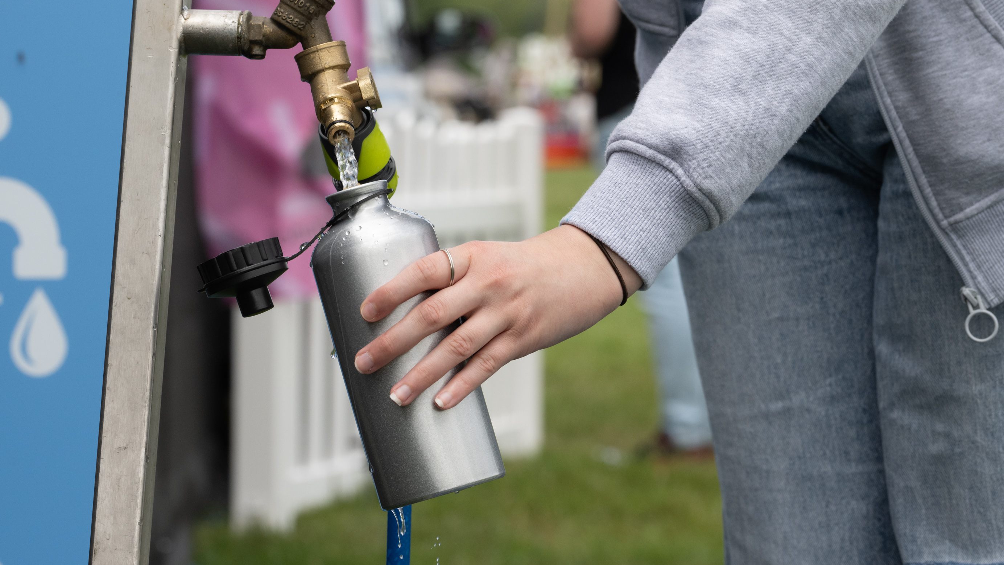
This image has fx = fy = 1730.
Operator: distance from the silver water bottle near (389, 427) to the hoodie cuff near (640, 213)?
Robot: 0.7 feet
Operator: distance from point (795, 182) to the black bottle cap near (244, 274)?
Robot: 1.5 feet
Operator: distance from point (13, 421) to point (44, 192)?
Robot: 0.8 feet
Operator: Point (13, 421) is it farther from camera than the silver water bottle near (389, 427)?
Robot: yep
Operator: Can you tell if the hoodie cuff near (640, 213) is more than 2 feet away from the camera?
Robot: yep
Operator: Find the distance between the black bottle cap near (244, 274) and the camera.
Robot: 3.9 feet
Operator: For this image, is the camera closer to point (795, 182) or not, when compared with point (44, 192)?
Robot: yep
